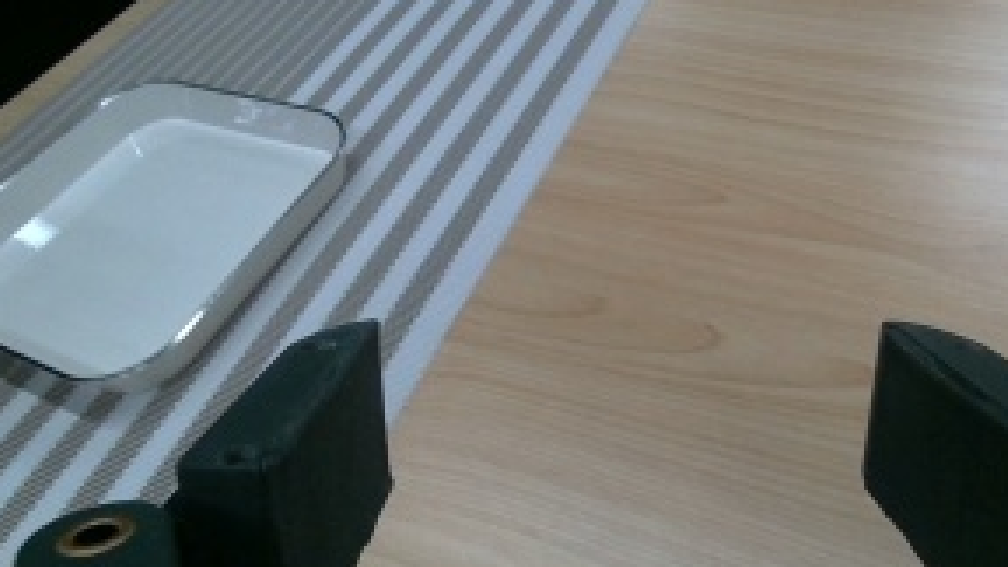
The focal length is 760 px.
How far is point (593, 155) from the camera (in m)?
0.315
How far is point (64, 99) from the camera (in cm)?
41.2
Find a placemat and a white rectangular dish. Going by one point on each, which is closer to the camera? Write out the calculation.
Placemat: at (456, 57), depth ~ 37.5 cm
White rectangular dish: at (99, 264), depth ~ 32.0 cm
Comparison: 32.0 < 37.5
Closer to the camera: white rectangular dish
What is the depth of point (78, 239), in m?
0.334
